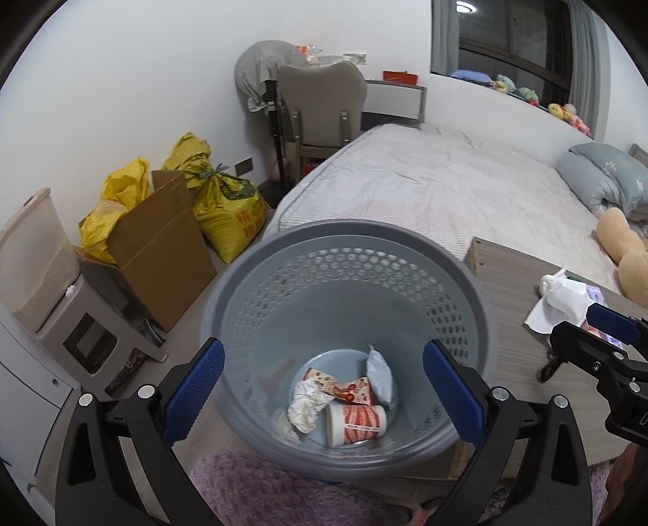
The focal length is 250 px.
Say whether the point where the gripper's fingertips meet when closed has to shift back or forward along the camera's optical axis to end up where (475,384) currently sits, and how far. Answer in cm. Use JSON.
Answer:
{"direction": "back", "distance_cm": 5.9}

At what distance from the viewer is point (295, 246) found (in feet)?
0.95

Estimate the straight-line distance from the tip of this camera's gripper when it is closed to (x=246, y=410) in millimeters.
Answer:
89

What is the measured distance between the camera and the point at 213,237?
3.877 feet

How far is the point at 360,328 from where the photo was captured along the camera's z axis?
392mm

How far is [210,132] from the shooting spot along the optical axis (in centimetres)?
109.8

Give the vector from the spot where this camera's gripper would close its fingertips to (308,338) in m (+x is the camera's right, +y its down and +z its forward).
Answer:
(-0.025, 0.072, 0.252)

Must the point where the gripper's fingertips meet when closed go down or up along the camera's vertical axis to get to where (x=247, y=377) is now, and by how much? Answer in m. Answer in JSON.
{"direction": "down", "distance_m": 0.076}

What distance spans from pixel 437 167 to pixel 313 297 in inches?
27.90

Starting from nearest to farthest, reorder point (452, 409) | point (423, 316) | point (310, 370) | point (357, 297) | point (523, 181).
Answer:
1. point (452, 409)
2. point (423, 316)
3. point (357, 297)
4. point (310, 370)
5. point (523, 181)

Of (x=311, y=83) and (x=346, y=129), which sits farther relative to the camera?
(x=346, y=129)

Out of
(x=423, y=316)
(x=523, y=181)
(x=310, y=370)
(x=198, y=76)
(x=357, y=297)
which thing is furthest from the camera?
(x=198, y=76)

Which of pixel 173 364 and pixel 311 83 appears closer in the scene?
pixel 173 364

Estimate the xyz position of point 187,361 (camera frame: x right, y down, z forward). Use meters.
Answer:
(-0.534, 0.354, 0.821)

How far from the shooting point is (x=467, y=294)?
8.45 inches

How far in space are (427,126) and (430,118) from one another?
0.21 m

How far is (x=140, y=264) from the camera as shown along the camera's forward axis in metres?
0.69

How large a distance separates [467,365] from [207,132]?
56.78 inches

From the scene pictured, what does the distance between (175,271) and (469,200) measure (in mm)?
1057

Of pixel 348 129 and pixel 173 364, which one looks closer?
pixel 173 364

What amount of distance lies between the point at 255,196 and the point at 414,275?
3.548 feet

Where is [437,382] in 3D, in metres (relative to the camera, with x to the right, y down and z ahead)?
(0.049, 0.048, 0.092)

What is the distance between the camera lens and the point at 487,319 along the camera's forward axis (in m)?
0.18

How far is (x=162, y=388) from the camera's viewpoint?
0.07 metres

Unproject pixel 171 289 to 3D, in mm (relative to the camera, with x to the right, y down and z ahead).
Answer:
(-619, 76, 872)

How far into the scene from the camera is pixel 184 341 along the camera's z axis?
0.88 meters

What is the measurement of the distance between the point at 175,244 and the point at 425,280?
2.928 ft
